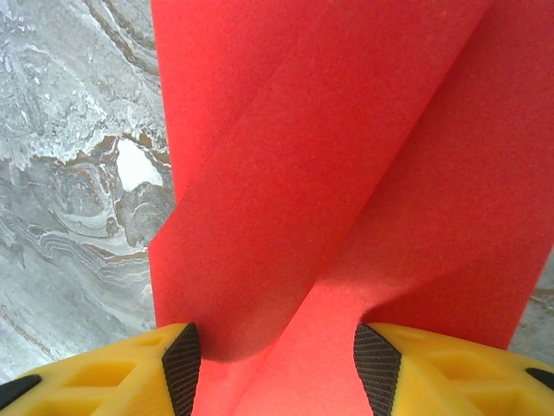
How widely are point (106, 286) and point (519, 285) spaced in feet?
0.505

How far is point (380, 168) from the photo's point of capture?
0.238 feet

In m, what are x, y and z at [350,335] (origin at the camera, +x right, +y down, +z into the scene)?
(0.020, 0.035, 0.092)

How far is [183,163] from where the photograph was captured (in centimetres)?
10.0

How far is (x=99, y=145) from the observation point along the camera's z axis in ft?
0.391

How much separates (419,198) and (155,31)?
79 millimetres

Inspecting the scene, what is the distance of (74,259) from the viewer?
16.0 centimetres

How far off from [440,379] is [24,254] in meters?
0.213

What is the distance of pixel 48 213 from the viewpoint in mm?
156

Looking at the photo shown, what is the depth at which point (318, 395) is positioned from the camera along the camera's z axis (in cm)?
10.7

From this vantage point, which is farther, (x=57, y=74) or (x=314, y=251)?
(x=57, y=74)

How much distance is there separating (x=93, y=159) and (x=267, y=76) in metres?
0.081

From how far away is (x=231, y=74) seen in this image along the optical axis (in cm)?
8.2

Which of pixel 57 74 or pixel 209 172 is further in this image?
pixel 57 74

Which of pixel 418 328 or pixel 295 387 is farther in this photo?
pixel 295 387

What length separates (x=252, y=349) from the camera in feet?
0.358

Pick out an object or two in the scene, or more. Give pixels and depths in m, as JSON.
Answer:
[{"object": "paper", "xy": [347, 173], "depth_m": 0.076}]

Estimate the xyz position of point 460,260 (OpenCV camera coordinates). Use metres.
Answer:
(0.039, 0.011, 0.072)
